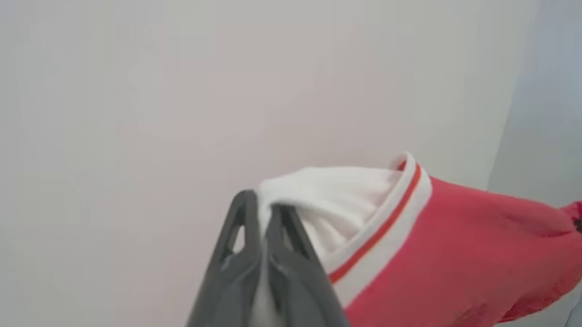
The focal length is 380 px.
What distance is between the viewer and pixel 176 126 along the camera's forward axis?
309 mm

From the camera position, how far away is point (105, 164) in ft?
0.946

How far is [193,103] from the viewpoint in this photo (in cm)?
31.0

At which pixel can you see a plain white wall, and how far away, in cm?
[0,68], 23.8 cm

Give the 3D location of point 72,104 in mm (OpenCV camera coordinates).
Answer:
(-157, -42, 263)

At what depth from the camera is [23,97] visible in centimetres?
24.8

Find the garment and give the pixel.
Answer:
(452, 256)

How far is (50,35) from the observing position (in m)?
0.245

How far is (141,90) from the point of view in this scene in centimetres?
28.5

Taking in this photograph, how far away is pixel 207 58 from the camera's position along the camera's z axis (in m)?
0.308

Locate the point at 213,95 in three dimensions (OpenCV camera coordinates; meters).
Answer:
(-0.065, -0.057, 0.318)

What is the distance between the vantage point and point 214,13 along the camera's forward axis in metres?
0.303
